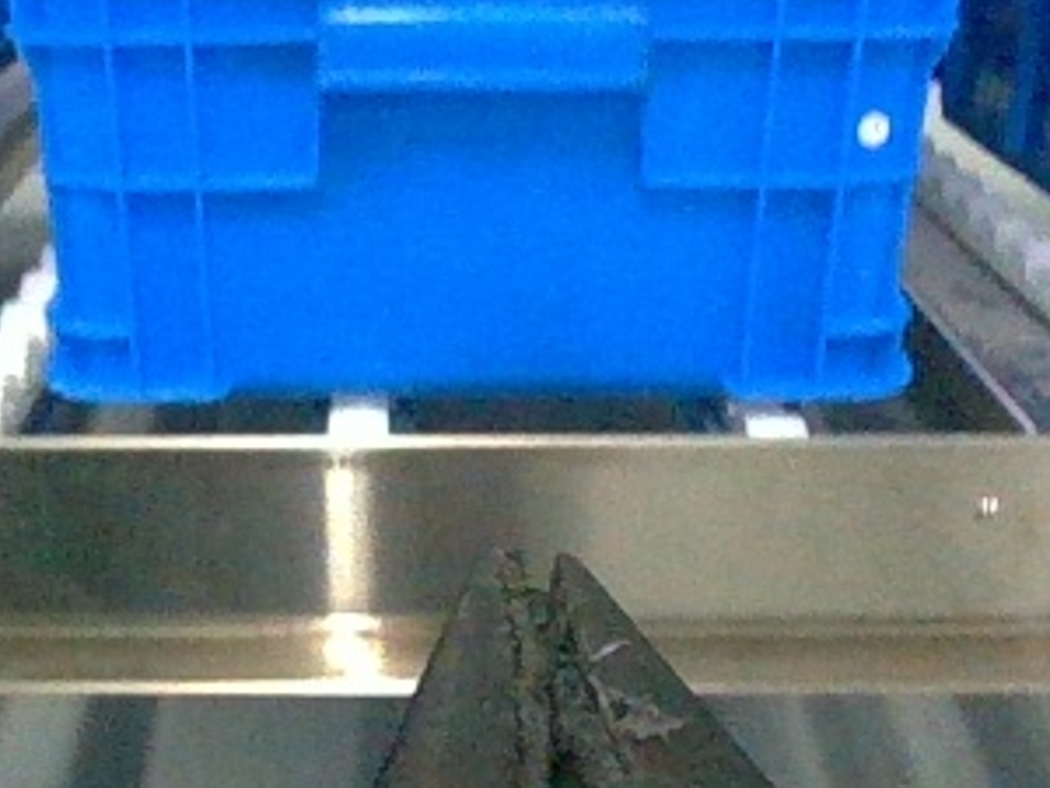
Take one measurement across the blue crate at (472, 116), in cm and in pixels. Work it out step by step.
Physical span ≈ 29.2 cm
Edge pixels: (44, 118), (919, 114)
Apparent span = √((919 - 44)² + (118 - 114)²) = 875 px
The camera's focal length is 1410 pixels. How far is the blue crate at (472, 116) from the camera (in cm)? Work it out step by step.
Distance = focal length × physical span / apparent span = 1410 × 29.2 / 875 = 47.1 cm
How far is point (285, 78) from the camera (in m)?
0.46
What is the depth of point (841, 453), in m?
0.45
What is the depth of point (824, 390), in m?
0.50
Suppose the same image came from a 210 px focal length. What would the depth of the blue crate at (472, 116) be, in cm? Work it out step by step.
Distance = focal length × physical span / apparent span = 210 × 29.2 / 875 = 7.0 cm
